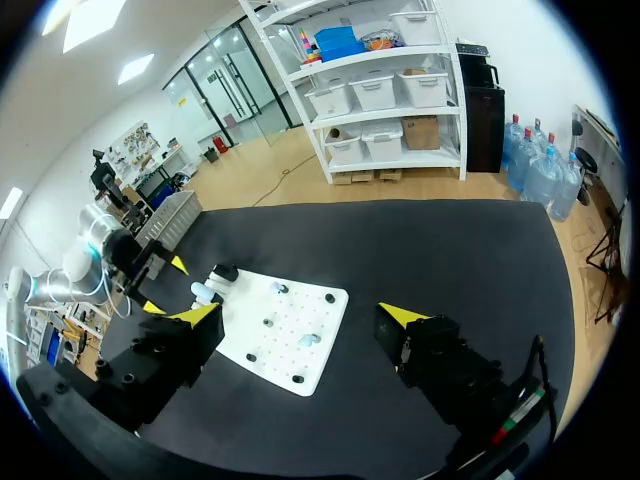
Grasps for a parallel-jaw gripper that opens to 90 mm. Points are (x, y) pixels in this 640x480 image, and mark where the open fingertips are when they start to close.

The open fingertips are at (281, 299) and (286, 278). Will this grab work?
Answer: Yes

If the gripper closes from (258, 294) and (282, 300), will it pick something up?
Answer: No

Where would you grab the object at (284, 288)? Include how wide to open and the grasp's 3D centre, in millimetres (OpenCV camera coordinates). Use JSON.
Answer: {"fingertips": [[275, 298], [284, 280]], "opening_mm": 34, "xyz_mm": [-42, 89, 327]}

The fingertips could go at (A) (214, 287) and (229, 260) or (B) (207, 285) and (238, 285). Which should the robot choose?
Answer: A

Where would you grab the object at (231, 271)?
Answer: [[215, 277], [245, 269]]

